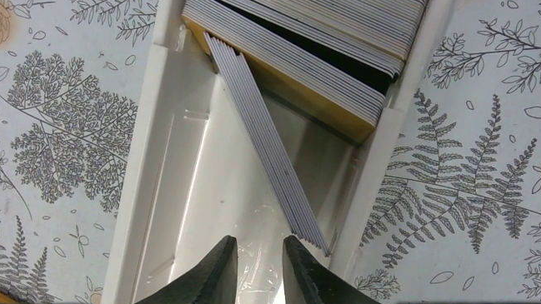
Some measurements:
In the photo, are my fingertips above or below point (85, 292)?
above

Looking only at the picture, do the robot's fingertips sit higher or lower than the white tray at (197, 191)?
lower

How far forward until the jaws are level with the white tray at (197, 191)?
5.2 centimetres

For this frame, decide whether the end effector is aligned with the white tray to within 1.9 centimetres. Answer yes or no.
no

